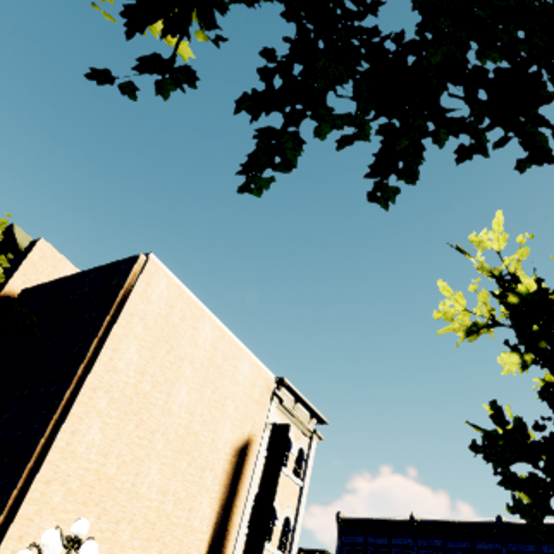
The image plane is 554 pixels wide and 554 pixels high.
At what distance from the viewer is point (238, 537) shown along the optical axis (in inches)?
701

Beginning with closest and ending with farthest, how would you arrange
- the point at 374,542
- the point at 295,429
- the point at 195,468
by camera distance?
the point at 195,468 < the point at 295,429 < the point at 374,542

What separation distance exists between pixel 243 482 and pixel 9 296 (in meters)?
10.2

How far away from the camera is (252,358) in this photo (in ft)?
66.0

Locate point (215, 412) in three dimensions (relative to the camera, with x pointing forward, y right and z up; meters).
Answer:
(18.04, -1.91, -4.19)

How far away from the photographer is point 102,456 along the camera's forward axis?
1432 cm

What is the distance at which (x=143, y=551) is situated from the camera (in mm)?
14888

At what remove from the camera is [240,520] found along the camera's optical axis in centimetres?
1810

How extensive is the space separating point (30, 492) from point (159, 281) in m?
6.51

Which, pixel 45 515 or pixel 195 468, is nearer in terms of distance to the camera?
pixel 45 515

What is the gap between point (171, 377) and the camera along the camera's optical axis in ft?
54.8

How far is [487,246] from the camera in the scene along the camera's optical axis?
1035cm

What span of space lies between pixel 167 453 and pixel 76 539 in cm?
785

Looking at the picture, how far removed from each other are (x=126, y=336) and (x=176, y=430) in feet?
10.5

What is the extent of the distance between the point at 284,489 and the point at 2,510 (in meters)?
10.5

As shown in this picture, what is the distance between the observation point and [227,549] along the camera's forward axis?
1743cm

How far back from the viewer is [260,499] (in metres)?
18.3

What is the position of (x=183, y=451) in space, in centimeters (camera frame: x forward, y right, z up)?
(1660, -268, -496)

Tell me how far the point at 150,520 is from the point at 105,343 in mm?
4771

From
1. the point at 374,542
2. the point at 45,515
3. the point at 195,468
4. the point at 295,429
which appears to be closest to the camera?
the point at 45,515

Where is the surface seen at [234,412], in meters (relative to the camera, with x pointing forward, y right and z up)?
(18.82, -1.37, -4.37)
